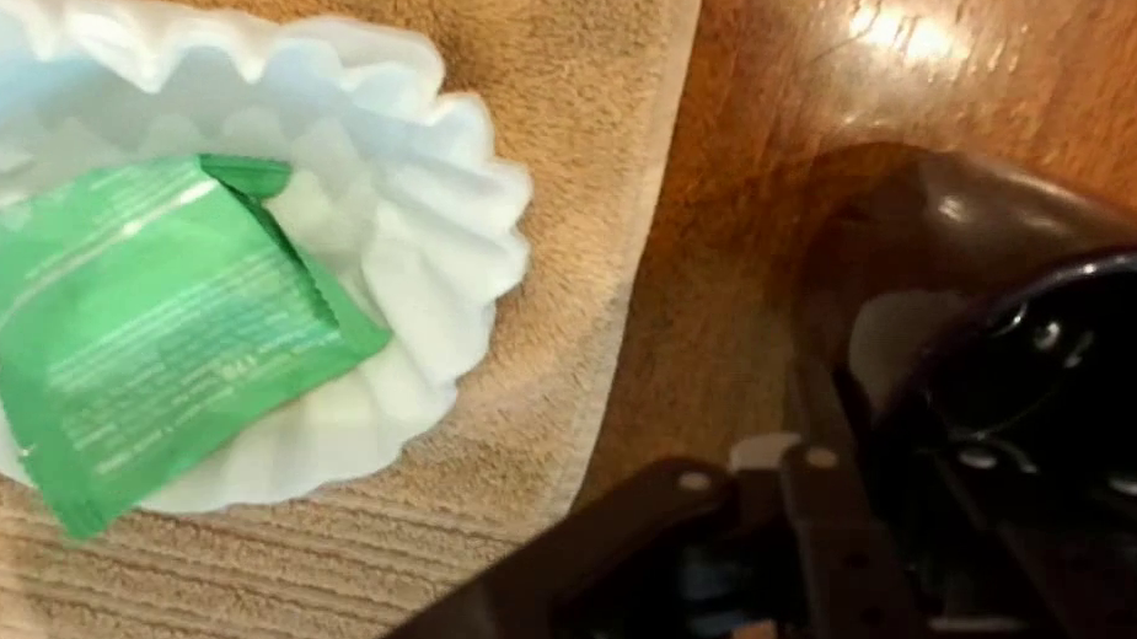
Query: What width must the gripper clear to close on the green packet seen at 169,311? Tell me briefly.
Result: My estimate is 83 millimetres.
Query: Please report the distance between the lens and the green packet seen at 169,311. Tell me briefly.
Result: The depth is 222 millimetres.
